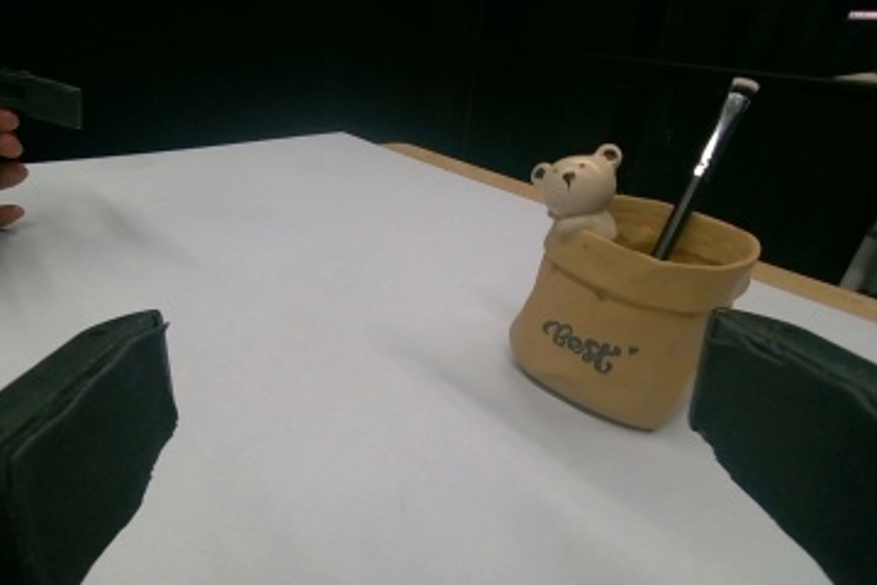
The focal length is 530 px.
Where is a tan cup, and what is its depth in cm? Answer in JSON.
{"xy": [610, 322], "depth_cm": 20.4}
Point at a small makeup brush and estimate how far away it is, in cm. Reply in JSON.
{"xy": [741, 86], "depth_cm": 22.6}
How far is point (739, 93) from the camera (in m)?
0.226
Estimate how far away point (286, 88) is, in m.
1.175
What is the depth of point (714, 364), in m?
0.082
